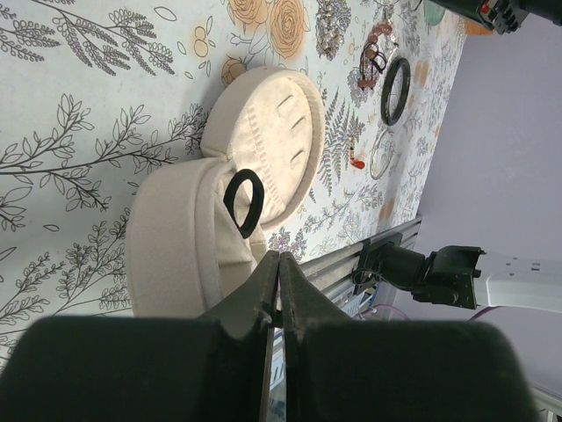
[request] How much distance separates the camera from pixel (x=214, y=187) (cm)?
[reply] Approximately 13.3 centimetres
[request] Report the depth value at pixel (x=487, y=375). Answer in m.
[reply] Approximately 0.031 metres
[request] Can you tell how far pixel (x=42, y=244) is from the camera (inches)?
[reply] Approximately 5.1 inches
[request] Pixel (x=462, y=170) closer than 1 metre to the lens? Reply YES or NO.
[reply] YES
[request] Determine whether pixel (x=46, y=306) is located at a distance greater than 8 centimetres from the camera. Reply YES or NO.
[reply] YES
